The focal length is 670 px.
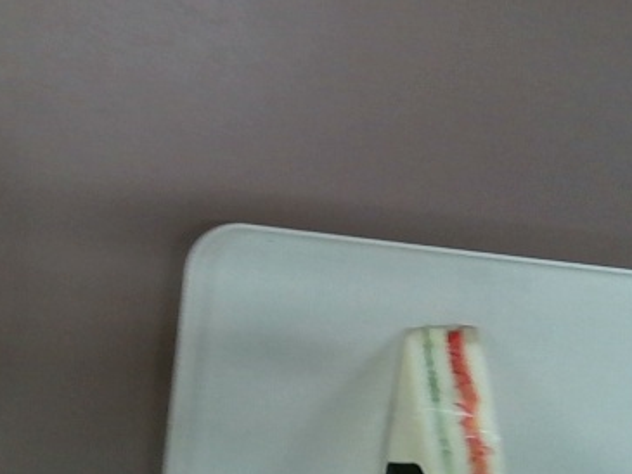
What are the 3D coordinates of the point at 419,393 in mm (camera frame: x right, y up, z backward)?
(65, -99, -432)

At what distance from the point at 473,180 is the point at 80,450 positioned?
1.069 feet

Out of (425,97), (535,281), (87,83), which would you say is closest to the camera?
(87,83)

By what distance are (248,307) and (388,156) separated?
0.442 ft

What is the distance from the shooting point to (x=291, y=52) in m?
0.421

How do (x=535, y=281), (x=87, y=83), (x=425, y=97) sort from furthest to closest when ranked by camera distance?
(x=535, y=281)
(x=425, y=97)
(x=87, y=83)

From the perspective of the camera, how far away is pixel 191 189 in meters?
0.428

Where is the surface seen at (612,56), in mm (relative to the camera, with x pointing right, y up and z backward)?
(186, 114, -450)

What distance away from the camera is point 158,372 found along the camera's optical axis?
1.474 feet

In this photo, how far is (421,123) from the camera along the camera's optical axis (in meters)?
0.441

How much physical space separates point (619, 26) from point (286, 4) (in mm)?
210

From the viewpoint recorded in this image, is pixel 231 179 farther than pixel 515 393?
No

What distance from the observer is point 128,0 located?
1.315 feet

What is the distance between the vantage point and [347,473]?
1.581ft

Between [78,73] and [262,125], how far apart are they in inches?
4.66

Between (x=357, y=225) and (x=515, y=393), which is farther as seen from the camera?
(x=515, y=393)

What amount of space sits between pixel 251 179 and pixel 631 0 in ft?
0.857

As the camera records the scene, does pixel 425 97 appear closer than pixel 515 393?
Yes

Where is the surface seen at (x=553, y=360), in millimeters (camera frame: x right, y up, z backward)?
(164, -87, -486)

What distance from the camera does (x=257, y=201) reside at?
43.6cm

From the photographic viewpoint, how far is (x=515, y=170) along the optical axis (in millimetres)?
456

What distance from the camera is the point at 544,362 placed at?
0.485 m

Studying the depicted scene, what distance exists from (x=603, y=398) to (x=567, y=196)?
15.1cm
